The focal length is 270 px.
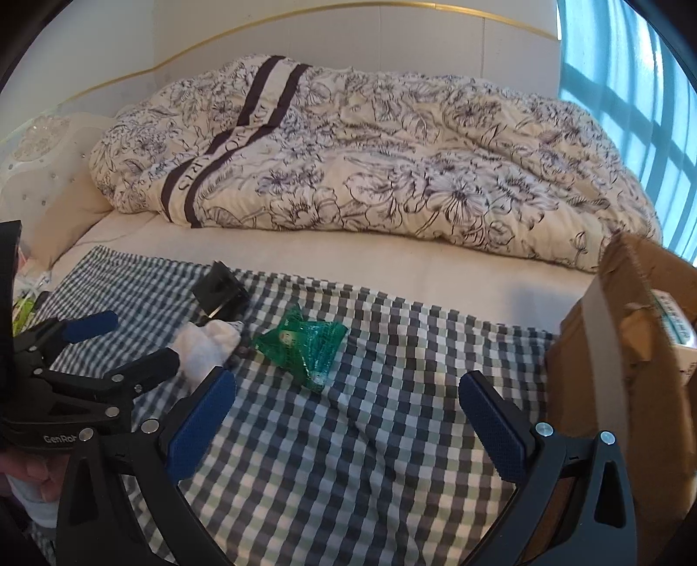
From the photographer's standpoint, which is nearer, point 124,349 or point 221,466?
point 221,466

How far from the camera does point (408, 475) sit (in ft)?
0.51

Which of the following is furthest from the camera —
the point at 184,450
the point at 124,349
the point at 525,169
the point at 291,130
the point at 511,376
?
the point at 291,130

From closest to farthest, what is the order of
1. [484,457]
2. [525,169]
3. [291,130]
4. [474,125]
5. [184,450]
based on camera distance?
1. [184,450]
2. [484,457]
3. [525,169]
4. [474,125]
5. [291,130]

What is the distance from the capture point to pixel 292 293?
0.977ft

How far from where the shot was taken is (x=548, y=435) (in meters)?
0.06

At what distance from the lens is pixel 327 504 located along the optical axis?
14.5cm

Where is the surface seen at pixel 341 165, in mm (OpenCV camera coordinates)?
(-10, -192, 377)

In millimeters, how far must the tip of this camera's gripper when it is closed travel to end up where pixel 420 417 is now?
104

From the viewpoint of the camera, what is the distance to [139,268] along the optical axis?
13.94 inches

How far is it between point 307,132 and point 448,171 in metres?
0.40

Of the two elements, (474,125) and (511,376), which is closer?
(511,376)

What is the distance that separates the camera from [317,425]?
190mm

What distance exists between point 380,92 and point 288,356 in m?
0.66

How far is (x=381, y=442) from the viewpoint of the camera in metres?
0.18

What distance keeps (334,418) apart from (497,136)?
0.54m

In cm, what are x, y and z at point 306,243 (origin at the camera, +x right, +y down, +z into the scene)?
(-6.0, -7.0, 37.8)

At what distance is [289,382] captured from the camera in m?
0.22

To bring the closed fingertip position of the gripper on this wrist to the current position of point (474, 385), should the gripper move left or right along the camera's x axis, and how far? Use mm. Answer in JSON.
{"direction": "right", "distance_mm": 50}

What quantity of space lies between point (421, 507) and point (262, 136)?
71.5 centimetres

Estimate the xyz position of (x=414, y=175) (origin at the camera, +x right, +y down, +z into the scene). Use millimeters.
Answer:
(91, -162, 339)

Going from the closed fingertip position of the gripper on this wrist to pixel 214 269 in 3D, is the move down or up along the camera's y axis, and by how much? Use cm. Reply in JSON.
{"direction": "up", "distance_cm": 6.1}

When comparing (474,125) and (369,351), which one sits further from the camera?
(474,125)

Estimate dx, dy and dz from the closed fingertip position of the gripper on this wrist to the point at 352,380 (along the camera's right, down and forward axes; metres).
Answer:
(0.003, 0.038, 0.090)

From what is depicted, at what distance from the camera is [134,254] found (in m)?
0.37

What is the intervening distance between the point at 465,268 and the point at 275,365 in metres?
0.25

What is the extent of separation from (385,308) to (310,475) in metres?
0.17
